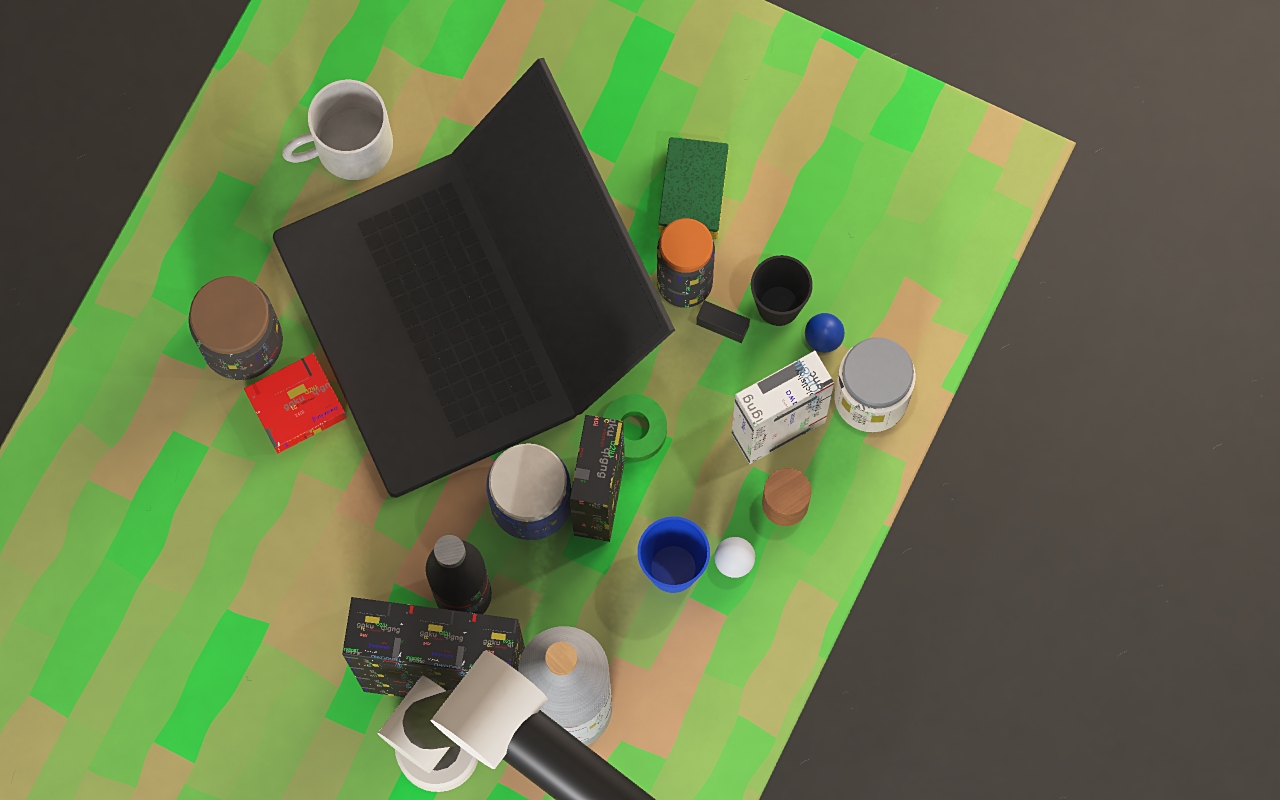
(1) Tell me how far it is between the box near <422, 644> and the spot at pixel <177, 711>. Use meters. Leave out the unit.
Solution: 0.36
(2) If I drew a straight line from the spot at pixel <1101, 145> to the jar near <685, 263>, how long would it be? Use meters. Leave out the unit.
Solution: 1.16
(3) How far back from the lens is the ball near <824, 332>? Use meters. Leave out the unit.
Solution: 3.31
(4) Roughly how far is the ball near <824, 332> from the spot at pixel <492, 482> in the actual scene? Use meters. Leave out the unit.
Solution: 0.39
